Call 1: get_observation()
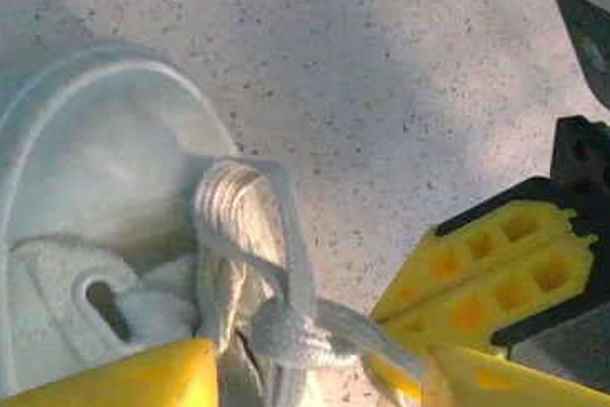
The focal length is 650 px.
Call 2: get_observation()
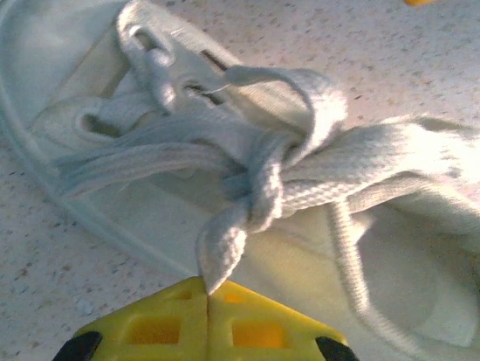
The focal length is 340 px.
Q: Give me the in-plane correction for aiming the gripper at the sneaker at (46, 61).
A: left 6.1 cm, up 5.3 cm
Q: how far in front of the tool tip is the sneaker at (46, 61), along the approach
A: 6.2 cm
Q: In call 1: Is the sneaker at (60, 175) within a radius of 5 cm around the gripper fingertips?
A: no
